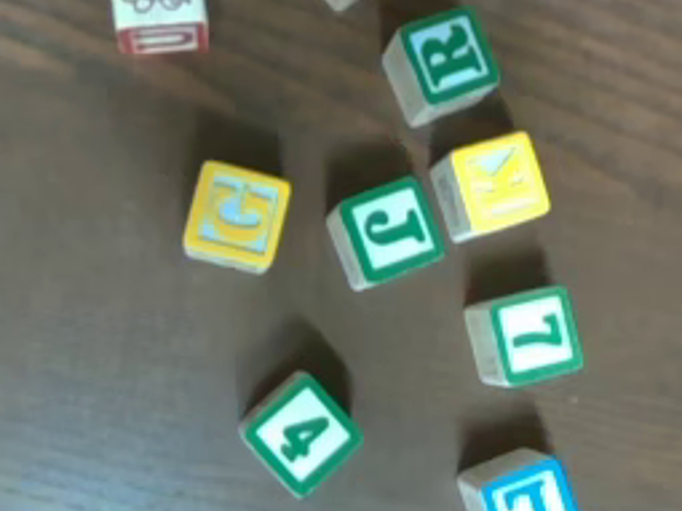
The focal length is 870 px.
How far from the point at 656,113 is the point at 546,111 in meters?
0.047

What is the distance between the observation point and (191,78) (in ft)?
1.054

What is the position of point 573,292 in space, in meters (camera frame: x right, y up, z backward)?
(0.090, -0.015, -0.334)

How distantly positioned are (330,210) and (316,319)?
4.1 cm

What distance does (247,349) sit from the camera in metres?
0.314

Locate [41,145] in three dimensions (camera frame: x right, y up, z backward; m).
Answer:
(-0.105, 0.038, -0.311)

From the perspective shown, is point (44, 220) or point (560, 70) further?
point (560, 70)

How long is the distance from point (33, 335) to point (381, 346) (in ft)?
0.403

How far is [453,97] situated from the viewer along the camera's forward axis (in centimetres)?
30.4

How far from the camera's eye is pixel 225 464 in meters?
0.309

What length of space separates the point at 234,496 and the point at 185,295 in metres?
0.073

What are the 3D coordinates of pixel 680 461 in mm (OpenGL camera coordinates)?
(133, -81, -334)

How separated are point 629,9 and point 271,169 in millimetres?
160

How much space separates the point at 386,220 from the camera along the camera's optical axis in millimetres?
296

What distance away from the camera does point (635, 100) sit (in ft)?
1.136

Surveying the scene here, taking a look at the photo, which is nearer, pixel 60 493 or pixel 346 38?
pixel 60 493

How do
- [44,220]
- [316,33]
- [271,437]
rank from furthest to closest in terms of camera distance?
[316,33] > [44,220] > [271,437]

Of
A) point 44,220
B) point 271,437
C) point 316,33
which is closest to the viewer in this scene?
point 271,437

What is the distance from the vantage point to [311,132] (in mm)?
326

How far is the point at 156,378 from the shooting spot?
30.9cm

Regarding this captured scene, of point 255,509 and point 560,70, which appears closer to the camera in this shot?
point 255,509

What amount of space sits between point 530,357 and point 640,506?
85mm

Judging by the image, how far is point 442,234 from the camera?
1.078ft
